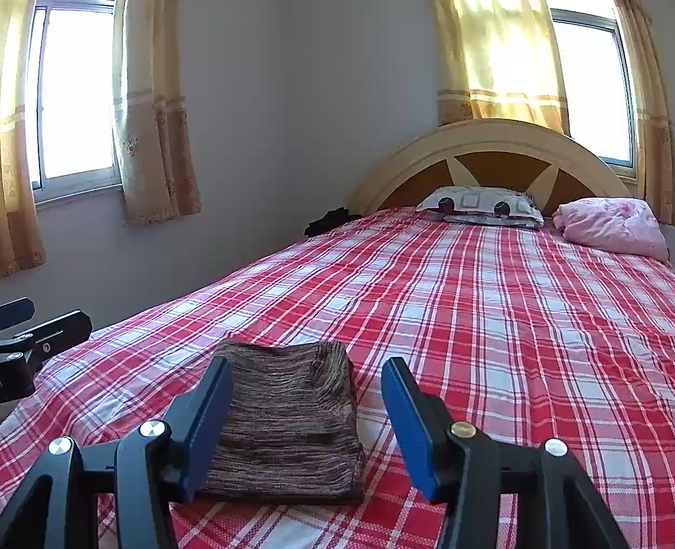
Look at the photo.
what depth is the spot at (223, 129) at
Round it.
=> approx. 1.6 m
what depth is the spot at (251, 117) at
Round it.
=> approx. 1.8 m
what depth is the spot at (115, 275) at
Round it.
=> approx. 1.2 m
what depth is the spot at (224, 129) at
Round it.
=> approx. 1.7 m
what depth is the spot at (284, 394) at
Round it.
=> approx. 0.4 m
